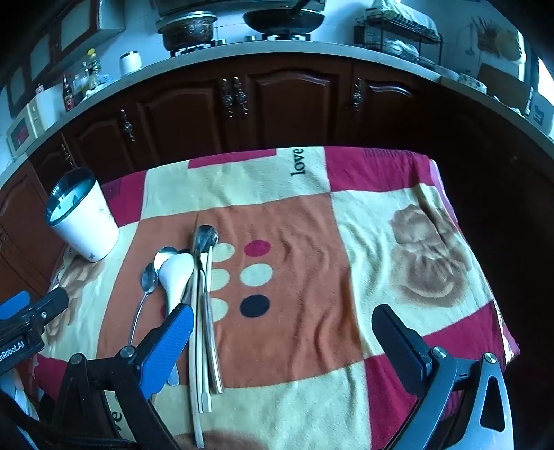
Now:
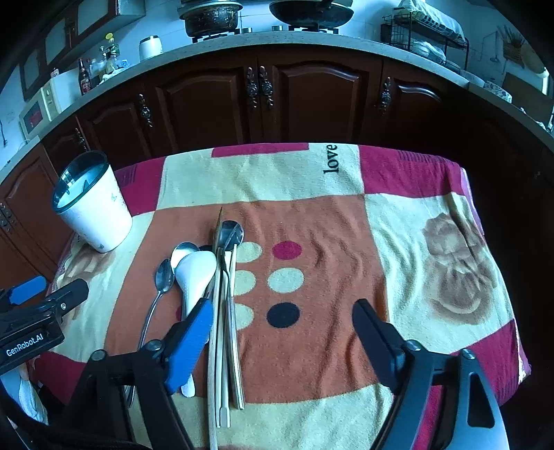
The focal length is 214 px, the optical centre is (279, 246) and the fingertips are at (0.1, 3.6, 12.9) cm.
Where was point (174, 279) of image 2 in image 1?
[158, 280]
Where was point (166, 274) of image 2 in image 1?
[151, 276]
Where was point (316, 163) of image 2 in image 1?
[283, 167]
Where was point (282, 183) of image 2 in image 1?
[253, 188]
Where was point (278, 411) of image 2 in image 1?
[254, 394]
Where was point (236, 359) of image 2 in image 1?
[214, 348]
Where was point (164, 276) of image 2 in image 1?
[149, 278]
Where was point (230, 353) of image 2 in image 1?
[208, 343]
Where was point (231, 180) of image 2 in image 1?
[206, 188]
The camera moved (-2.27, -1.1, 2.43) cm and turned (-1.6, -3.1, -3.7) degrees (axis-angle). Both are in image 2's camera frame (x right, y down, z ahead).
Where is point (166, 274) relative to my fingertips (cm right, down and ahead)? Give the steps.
Match in image 1: (151, 276)
Lens distortion: too large to triangulate
Depth by eye ≈ 23.1 cm
Right of the camera ≈ -13.6 cm
Down from the camera ≈ 3.4 cm
Offset = (right, down, depth) − fingertips = (-13.6, 3.4, 23.1) − (0.1, 3.6, 12.9) = (-13.7, -0.2, 10.2) cm
Between the fingers? no
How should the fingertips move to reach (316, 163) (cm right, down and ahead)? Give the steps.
Match in image 1: (283, 167)
Lens distortion: too large to triangulate
Depth by eye ≈ 31.4 cm
Right of the camera ≈ 5.8 cm
Down from the camera ≈ -12.9 cm
Offset = (right, down, depth) − fingertips = (5.8, -12.9, 31.4) − (0.1, 3.6, 12.9) = (5.7, -16.5, 18.5) cm
Between the fingers? no
